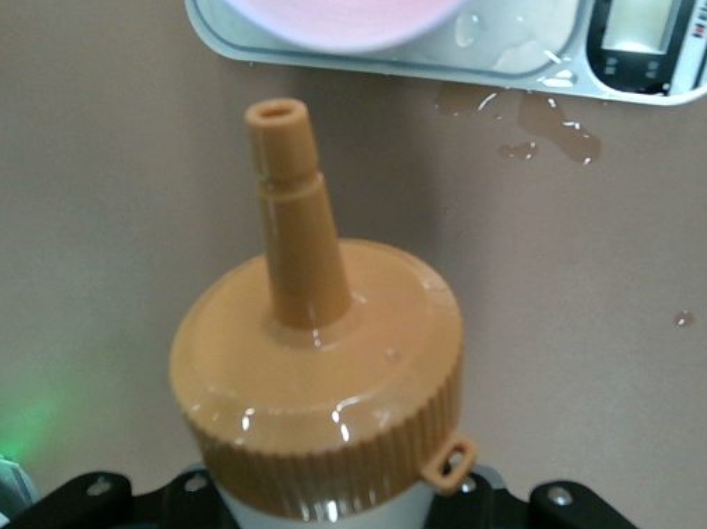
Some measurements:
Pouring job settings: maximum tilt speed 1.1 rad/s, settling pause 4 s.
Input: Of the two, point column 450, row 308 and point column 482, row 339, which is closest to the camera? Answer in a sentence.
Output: Depth-wise, of point column 450, row 308 and point column 482, row 339, the nearer is point column 450, row 308.
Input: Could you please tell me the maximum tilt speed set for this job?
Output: The maximum tilt speed is set to 1.1 rad/s.
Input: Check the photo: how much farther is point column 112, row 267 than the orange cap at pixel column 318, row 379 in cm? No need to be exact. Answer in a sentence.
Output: Point column 112, row 267 is farther from the camera than the orange cap at pixel column 318, row 379 by 25 centimetres.
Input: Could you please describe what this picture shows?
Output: A squeeze bottle with an orange nozzle cap sits between black gripper parts, above a brownish-grey surface with drops of liquid and a digital scale holding a pale pink container.
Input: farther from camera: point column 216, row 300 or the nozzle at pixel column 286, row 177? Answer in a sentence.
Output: For point column 216, row 300 versus the nozzle at pixel column 286, row 177, the deeper object is point column 216, row 300.
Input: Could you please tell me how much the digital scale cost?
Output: I'm sorry, but the price of the scale can't be told from this photo.
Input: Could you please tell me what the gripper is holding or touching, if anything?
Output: A bottle with an orange cap.
